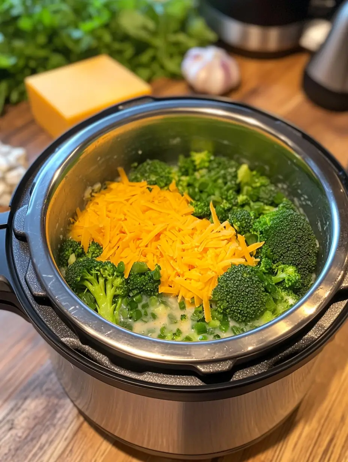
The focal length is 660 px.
### What is the distance between the camera and the stainless steel base of pressure cooker at x=184, y=414?
Roughly 56.5 cm.

